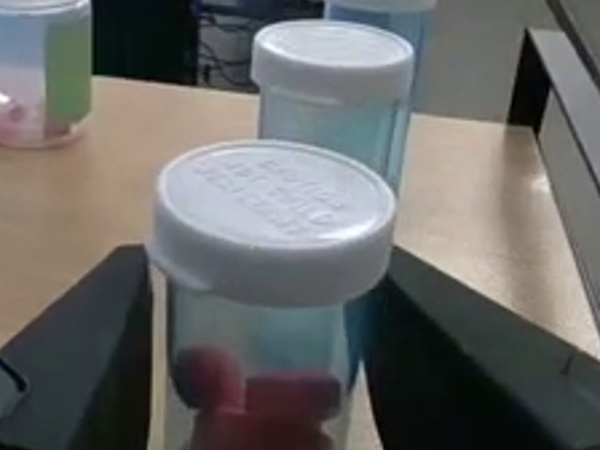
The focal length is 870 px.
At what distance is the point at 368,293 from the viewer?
0.09m

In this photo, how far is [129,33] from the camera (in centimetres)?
268.5

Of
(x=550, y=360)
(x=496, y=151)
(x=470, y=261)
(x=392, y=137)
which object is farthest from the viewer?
(x=496, y=151)

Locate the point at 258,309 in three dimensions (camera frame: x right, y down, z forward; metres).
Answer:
(-0.004, 0.008, 0.084)

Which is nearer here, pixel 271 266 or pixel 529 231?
pixel 271 266

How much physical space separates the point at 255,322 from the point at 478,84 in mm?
3203

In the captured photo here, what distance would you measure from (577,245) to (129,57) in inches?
103.76

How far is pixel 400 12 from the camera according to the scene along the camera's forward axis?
18.9cm

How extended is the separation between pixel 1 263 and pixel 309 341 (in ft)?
0.39

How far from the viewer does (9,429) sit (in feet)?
0.20

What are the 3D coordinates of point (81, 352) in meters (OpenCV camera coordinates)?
(-0.019, 0.011, 0.075)

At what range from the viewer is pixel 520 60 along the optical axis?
0.27m

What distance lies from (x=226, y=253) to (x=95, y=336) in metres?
0.01

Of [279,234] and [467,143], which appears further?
[467,143]

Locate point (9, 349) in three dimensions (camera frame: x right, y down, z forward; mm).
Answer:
(-26, 11, 75)

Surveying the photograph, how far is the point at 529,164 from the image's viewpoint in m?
0.26

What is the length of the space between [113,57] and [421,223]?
2.65 m

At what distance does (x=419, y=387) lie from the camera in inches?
3.53

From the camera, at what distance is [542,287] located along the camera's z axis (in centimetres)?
20.3

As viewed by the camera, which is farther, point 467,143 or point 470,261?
point 467,143

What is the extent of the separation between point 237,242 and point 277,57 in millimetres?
63

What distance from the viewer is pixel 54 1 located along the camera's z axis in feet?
0.73

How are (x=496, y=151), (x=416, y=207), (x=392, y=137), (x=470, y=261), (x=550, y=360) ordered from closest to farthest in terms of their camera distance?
(x=550, y=360) < (x=392, y=137) < (x=470, y=261) < (x=416, y=207) < (x=496, y=151)
